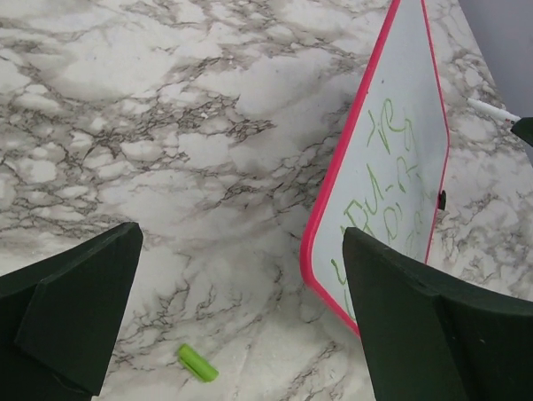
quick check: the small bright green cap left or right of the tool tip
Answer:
left
